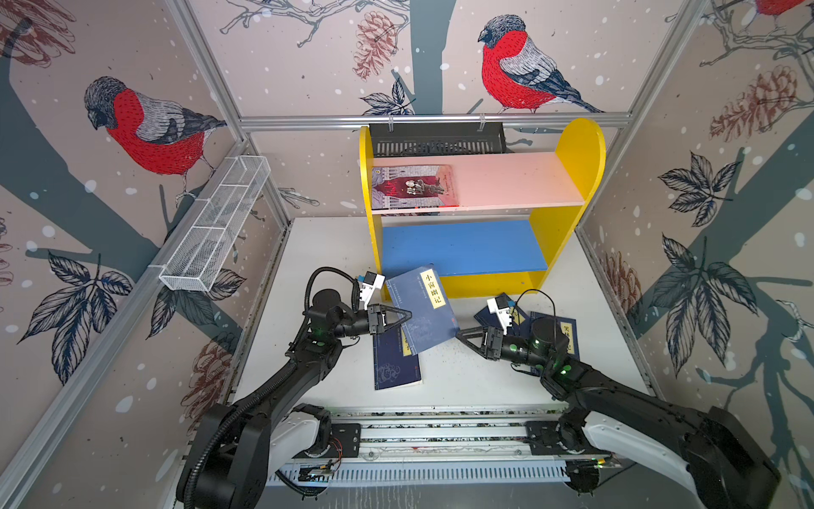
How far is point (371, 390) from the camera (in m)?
0.82
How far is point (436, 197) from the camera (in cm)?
70.5
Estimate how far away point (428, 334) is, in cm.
72.2
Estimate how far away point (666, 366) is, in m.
0.83
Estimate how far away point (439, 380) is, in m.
0.83
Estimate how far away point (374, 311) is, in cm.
68.2
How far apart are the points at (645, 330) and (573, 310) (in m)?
0.20
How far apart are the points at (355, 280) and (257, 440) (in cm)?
37.4
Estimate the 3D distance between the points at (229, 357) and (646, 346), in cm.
124.5
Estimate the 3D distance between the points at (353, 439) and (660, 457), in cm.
61.1
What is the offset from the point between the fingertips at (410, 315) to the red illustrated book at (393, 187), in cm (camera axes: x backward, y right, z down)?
1.6, -3.9, -30.1
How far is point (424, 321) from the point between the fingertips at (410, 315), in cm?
3.6
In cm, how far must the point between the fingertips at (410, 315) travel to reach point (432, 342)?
8.2
